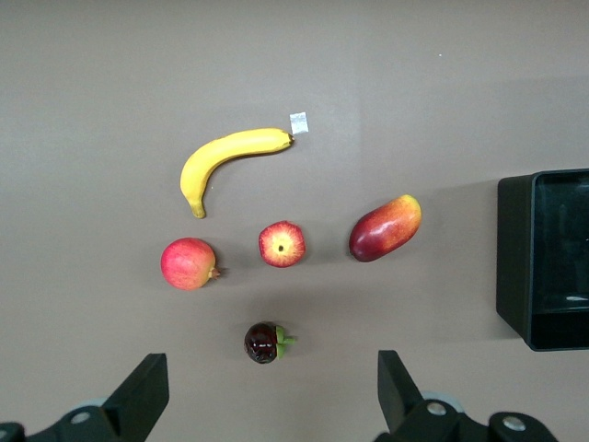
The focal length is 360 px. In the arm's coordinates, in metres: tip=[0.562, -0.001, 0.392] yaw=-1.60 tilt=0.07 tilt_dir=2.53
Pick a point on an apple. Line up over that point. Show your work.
Apple: pixel (282, 244)
Spot straight below the gripper: (299, 232)
Error right in the picture ≈ -0.023 m
Error up in the picture ≈ -0.013 m
Picture right, in the arm's axes = (cos(yaw), sin(yaw)) = (cos(-1.60), sin(-1.60)) = (-0.029, -1.000)
Picture up, in the arm's axes = (-sin(yaw), cos(yaw)) = (1.000, -0.029)
Move = error right × picture right + error up × picture up = -0.023 × (-0.029, -1.000) + (-0.013) × (1.000, -0.029) = (-0.012, 0.023) m
New position = tip + move = (0.562, -0.001) + (-0.012, 0.023) = (0.550, 0.022) m
Distance to move = √((-0.012)² + 0.023²) = 0.026 m
Already lined up (within 0.02 m)? 0.026 ≥ 0.02, so no
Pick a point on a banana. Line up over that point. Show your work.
Banana: pixel (230, 157)
Spot straight below the gripper: (299, 232)
Error right in the picture ≈ -0.099 m
Error up in the picture ≈ 0.110 m
Picture right, in the arm's axes = (cos(yaw), sin(yaw)) = (cos(-1.60), sin(-1.60)) = (-0.029, -1.000)
Picture up, in the arm's axes = (-sin(yaw), cos(yaw)) = (1.000, -0.029)
Move = error right × picture right + error up × picture up = -0.099 × (-0.029, -1.000) + 0.110 × (1.000, -0.029) = (0.113, 0.096) m
New position = tip + move = (0.562, -0.001) + (0.113, 0.096) = (0.675, 0.095) m
Distance to move = √(0.113² + 0.096²) = 0.148 m
Already lined up (within 0.02 m)? 0.148 ≥ 0.02, so no
